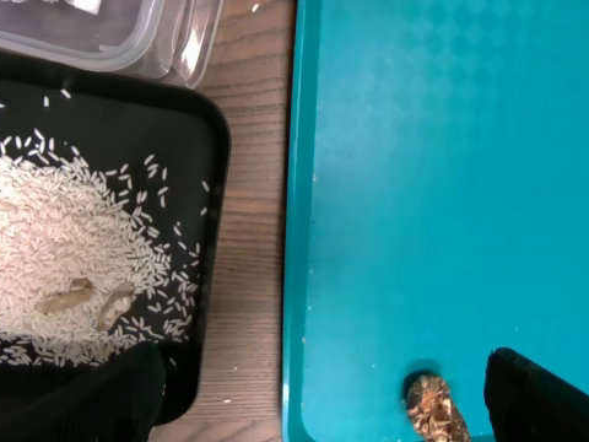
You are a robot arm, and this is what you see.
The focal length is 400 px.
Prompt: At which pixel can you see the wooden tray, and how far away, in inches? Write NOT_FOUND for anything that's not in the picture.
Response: NOT_FOUND

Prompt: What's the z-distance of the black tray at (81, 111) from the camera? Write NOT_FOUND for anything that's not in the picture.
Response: About 9.1 inches

